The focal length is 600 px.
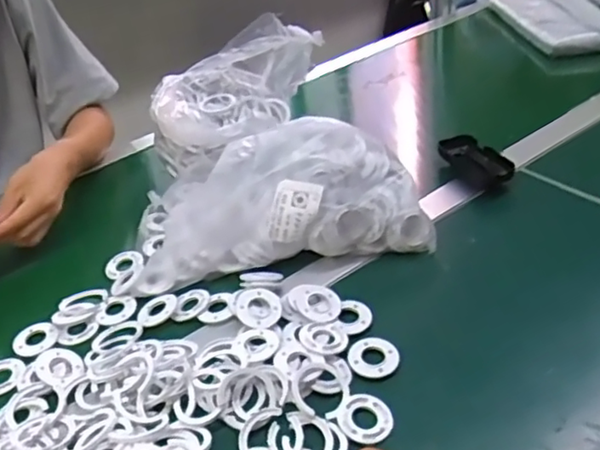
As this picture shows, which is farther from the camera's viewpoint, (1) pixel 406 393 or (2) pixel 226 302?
(2) pixel 226 302

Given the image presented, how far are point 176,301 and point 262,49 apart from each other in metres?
0.390

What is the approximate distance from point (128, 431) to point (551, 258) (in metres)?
0.460

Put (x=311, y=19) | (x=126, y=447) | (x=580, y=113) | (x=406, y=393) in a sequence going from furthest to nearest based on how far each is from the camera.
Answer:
(x=311, y=19), (x=580, y=113), (x=406, y=393), (x=126, y=447)

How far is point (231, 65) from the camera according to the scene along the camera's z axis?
2.736 feet

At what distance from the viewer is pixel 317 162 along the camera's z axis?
67.6 cm

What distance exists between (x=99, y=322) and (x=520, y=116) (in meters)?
1.151

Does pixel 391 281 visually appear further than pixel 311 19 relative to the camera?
No

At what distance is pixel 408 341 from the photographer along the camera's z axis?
0.556m

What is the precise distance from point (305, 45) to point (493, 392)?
0.516 meters

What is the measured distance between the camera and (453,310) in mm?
589

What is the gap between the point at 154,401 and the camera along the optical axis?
521mm

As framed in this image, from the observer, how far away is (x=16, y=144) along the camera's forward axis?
91.3cm

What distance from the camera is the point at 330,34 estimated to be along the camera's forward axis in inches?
100.76

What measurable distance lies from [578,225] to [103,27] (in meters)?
1.398

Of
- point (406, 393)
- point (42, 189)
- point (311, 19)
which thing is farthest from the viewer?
point (311, 19)

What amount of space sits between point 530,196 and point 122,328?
1.640 feet

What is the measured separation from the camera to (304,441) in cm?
48.3

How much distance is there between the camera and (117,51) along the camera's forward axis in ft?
5.541

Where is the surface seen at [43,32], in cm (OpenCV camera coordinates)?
(-37.0, -27.8, 85.5)

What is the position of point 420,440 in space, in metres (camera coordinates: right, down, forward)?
(0.096, 0.171, 0.490)

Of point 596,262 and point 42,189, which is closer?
point 596,262

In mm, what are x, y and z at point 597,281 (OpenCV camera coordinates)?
(296, 56, 616)
